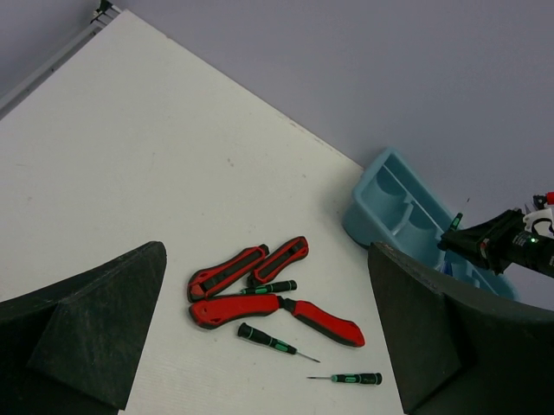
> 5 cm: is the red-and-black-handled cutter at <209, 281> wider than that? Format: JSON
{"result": false}
